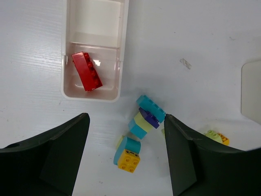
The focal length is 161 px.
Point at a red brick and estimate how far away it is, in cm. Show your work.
Position in the image: (86, 76)
Edge pixels: (79, 52), (94, 89)
Size in pixels = √((94 - 79)² + (89 - 52)²) = 40 px
Actual size ≈ 6.5 cm
Distance = focal length × actual size / size in pixels = 161 × 6.5 / 40 = 26.2 cm
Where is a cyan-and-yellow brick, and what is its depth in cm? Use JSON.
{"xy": [127, 152], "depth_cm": 30.0}
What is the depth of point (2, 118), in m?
0.32
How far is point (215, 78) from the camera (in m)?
0.36
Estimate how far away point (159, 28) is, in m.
0.32
